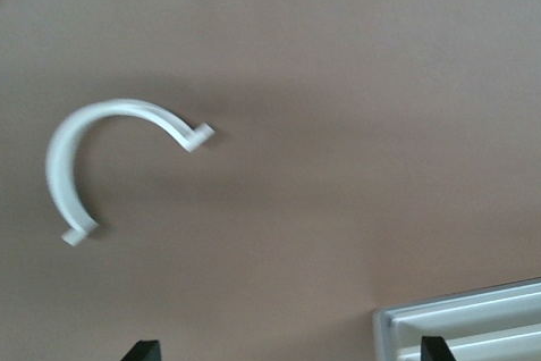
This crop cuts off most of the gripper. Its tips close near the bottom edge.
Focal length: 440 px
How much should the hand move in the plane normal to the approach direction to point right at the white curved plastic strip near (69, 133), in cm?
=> Move the gripper 24.1 cm left and 8.5 cm up.
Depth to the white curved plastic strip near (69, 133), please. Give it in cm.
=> 43.5 cm.
